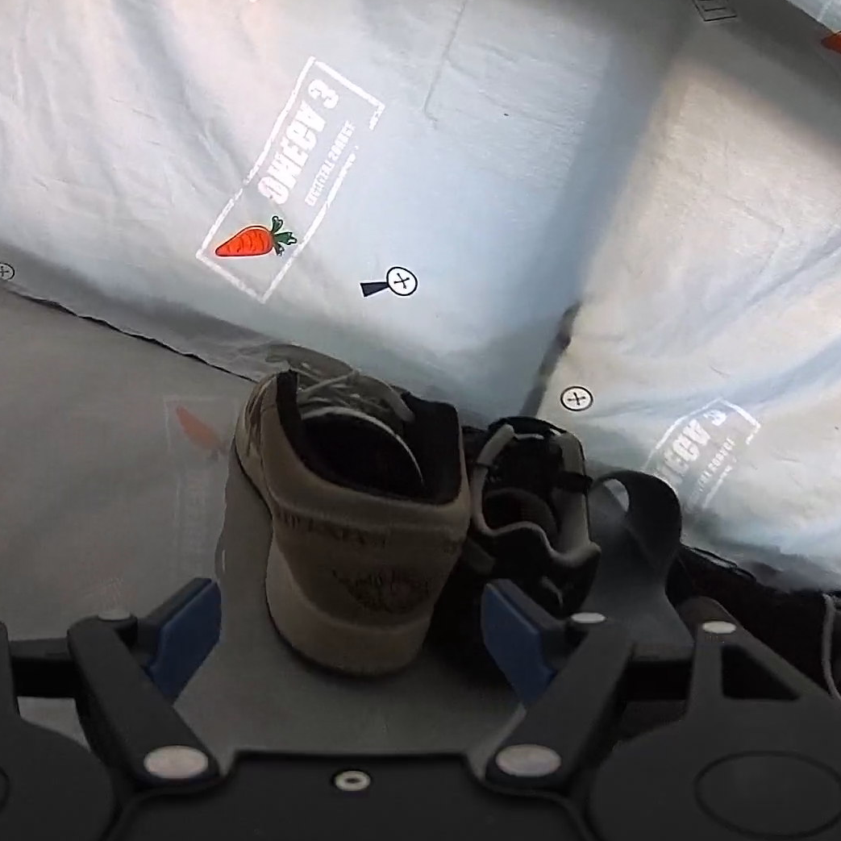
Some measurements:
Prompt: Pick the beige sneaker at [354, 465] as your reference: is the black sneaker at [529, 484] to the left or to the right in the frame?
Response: Right

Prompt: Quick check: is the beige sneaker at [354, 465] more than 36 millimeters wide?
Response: Yes

